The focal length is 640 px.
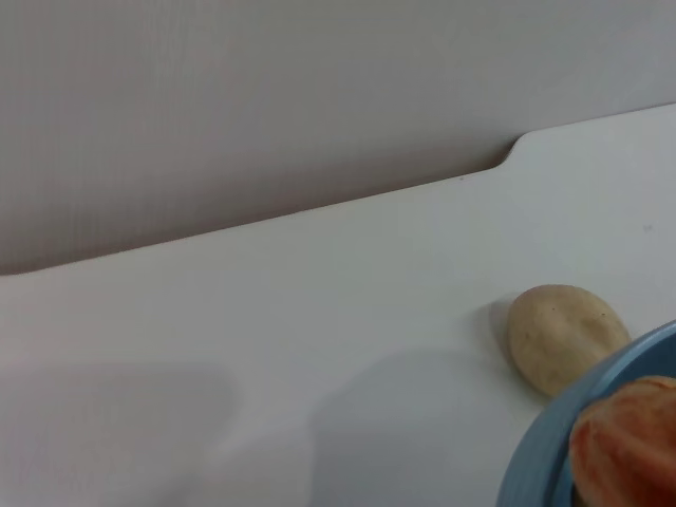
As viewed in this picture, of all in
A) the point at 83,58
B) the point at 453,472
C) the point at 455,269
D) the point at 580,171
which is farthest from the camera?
the point at 580,171

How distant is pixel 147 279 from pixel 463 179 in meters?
0.219

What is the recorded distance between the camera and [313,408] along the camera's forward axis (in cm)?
29.7

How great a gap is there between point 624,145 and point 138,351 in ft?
1.317

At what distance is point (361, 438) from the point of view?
0.295 meters

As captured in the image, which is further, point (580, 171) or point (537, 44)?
point (580, 171)

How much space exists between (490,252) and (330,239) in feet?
0.335

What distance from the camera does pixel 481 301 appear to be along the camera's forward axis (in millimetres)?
366

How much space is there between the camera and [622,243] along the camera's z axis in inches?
17.06

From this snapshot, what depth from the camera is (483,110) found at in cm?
41.7

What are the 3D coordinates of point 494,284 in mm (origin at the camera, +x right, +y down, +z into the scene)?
(96, 17, 377)

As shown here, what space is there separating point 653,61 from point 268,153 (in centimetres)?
30.8

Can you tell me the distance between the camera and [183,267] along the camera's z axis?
322mm

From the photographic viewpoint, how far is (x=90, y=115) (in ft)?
0.902

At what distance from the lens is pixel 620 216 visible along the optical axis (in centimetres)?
45.0

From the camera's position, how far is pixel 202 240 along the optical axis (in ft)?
1.103

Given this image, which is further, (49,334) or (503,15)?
(503,15)

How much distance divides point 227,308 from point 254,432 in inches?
2.50

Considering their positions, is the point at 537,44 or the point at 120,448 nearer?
the point at 120,448

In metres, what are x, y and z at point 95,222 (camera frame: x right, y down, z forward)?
(-0.120, -0.017, 0.329)

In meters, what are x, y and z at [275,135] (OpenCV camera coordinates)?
(-0.029, -0.064, 0.340)

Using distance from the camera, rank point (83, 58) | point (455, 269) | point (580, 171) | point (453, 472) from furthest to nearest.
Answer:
point (580, 171), point (455, 269), point (453, 472), point (83, 58)

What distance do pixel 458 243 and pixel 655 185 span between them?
7.67 inches
